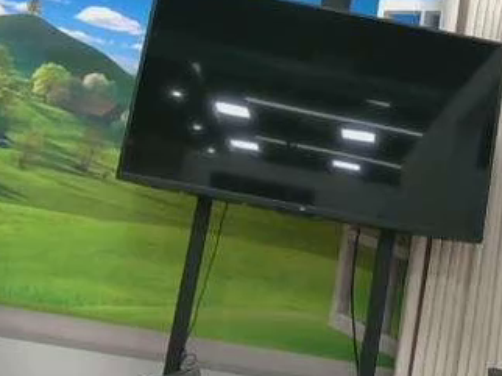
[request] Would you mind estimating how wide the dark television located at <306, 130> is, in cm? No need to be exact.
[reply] 55cm
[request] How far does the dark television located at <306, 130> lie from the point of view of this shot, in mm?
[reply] 1599mm
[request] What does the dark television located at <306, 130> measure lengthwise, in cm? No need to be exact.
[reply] 96cm
